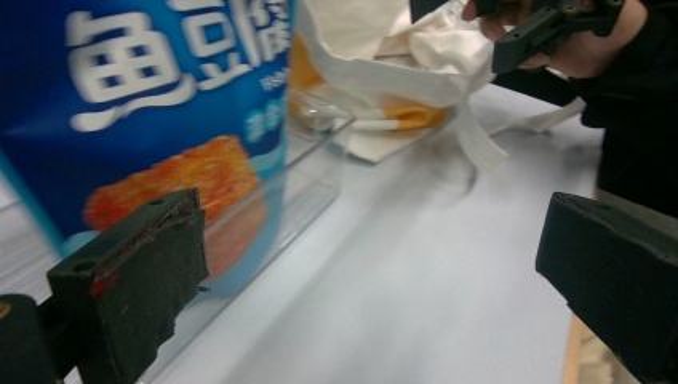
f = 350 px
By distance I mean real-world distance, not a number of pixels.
Query: Based on this photo, what's the distance between the spot at pixel (277, 82) and the spot at pixel (459, 346)?
Result: 19.3 cm
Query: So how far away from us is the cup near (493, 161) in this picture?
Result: can't see any cup
Query: Tell me how far into the scene the spot at pixel (347, 184) sits, measured from the camera.
Result: 31.8 cm
